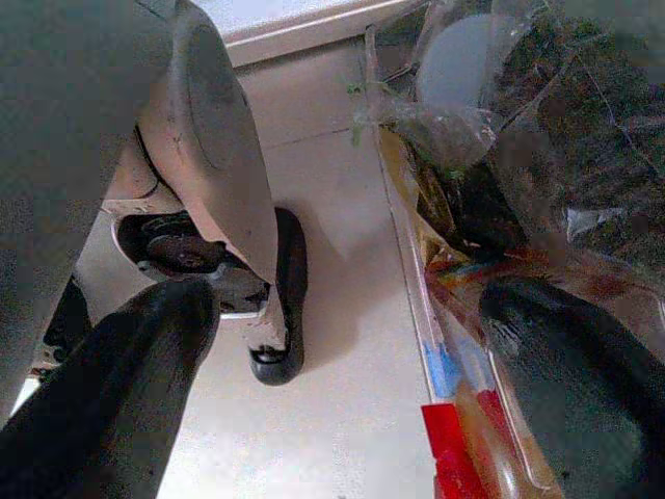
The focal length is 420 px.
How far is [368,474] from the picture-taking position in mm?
536

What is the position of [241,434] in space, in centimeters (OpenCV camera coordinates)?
(-11.9, 24.5, 54.5)

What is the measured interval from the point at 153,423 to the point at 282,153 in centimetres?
50.8

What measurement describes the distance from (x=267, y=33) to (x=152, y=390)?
461 mm

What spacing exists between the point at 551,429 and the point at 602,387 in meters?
0.02

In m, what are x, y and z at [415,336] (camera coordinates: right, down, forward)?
(0.106, 0.117, 0.541)

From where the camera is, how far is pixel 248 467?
1.796 feet

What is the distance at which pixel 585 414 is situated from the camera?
6.9 centimetres

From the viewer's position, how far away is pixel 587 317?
74mm

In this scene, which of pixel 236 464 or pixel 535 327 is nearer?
pixel 535 327

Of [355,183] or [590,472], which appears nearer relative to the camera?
[590,472]

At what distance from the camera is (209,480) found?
21.72 inches

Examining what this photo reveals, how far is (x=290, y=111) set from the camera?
543mm

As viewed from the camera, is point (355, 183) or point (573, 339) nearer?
point (573, 339)

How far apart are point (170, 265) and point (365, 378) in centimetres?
34.7

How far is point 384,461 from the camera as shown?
53.5 cm

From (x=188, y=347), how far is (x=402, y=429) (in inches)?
20.05

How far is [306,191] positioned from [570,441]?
0.50 meters

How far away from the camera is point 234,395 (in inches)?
21.39

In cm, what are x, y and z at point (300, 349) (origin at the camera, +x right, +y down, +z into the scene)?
(-4.0, 13.0, 52.6)

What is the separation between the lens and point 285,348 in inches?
19.85
